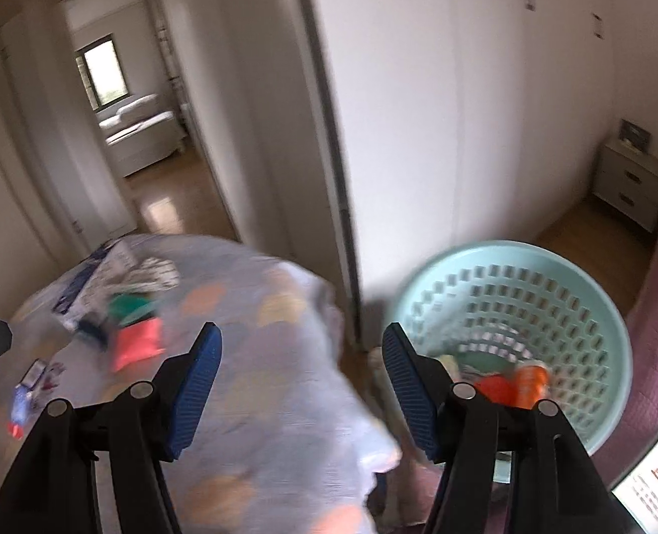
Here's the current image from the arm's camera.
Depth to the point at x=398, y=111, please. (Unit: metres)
I'd estimate 0.555 m.
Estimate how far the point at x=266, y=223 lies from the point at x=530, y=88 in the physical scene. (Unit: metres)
That's roughly 1.141 m.
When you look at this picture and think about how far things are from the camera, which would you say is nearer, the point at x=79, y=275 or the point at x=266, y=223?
That's the point at x=79, y=275.
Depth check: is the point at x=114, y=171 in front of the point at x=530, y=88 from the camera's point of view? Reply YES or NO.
NO
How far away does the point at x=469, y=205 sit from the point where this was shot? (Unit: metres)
I'd estimate 0.859 m.
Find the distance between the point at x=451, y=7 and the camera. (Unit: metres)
Its depth is about 0.461 m.
